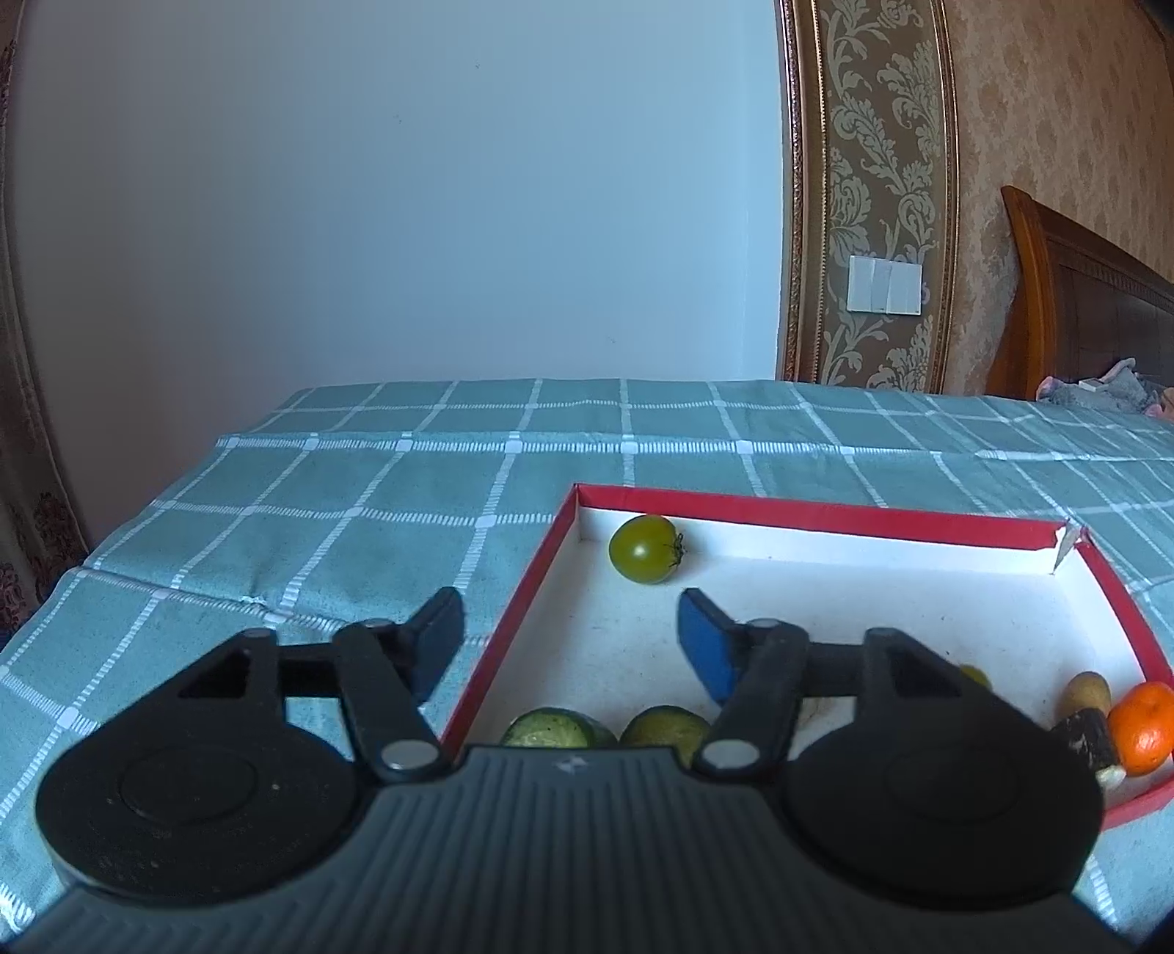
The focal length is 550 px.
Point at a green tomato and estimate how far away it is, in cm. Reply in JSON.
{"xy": [644, 549], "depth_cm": 25.7}
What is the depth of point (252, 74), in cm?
52.4
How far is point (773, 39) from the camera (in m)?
0.576
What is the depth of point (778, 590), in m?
0.258
